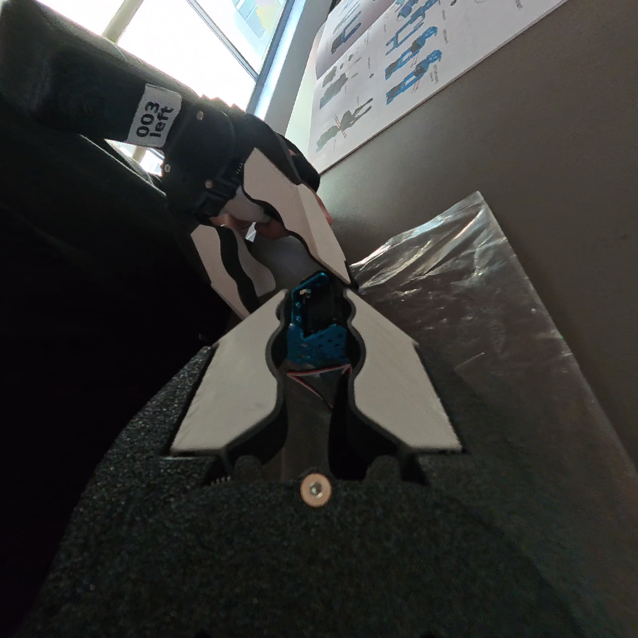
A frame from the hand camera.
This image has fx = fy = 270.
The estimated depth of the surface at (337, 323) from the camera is 6 inches.
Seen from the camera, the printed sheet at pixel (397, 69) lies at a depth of 11 inches.
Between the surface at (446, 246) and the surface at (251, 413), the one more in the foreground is the surface at (251, 413).
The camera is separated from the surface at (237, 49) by 86 inches.
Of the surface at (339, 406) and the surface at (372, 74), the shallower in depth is the surface at (339, 406).
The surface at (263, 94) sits 90 inches from the camera.
